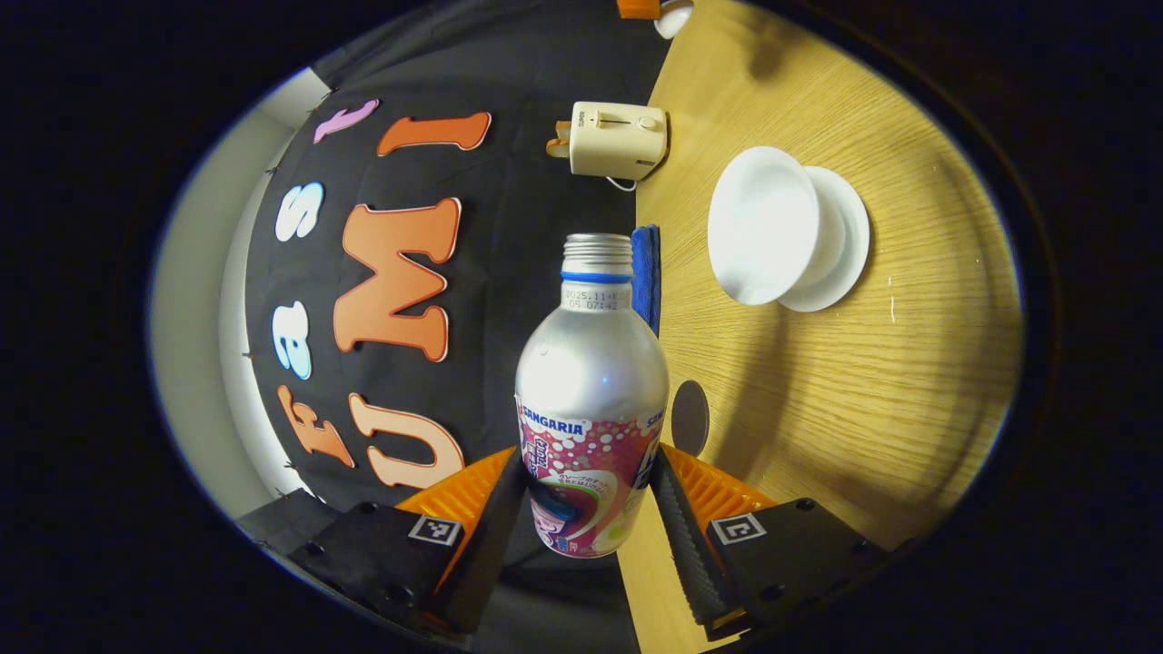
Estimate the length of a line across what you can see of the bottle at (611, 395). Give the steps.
Real size ≈ 5.6 cm
Edges: (515, 395), (667, 395)
Size in pixels = 667 − 515 = 152 px
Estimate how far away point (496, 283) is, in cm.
52.2
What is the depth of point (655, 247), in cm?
41.8
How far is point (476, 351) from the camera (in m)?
0.518
